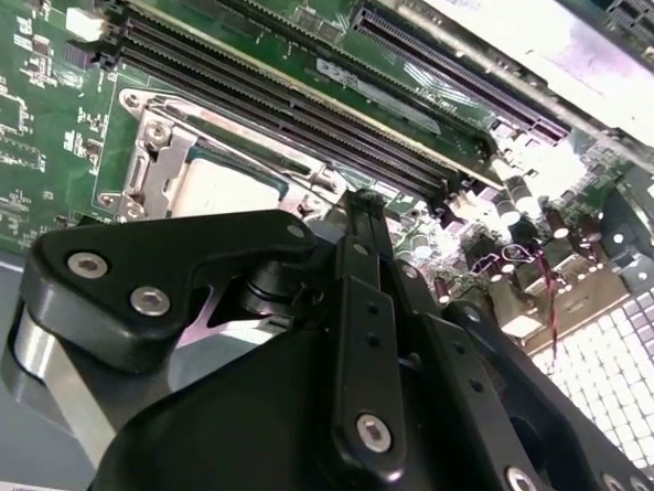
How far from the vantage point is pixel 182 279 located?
80mm

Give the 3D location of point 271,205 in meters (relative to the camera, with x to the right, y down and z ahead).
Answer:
(-0.024, -0.017, 0.189)

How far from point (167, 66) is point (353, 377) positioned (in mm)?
128

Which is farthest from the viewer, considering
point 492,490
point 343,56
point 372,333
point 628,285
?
point 628,285

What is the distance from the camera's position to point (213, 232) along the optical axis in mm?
97

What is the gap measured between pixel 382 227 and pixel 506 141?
0.229 ft

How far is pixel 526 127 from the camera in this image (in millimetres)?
157

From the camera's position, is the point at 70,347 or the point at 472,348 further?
the point at 472,348

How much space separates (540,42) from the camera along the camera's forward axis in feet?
0.26

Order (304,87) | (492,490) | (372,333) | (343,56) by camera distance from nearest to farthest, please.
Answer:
(492,490) → (372,333) → (304,87) → (343,56)

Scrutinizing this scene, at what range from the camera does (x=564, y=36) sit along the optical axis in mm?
78

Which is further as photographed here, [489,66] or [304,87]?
[304,87]

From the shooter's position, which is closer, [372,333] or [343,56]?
[372,333]

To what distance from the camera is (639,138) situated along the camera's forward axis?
92 mm

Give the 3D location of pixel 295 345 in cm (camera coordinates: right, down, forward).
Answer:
(-0.6, 1.9, 8.2)

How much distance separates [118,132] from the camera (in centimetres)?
17.3

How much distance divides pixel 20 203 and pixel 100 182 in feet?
0.15

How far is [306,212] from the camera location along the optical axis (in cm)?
19.6

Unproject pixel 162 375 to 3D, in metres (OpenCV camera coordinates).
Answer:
(-0.029, 0.023, 0.075)

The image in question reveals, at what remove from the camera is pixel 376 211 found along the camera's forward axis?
0.15 m

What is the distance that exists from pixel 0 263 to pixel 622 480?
26.5cm

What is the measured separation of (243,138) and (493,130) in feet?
0.32

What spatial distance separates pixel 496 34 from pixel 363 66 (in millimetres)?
81
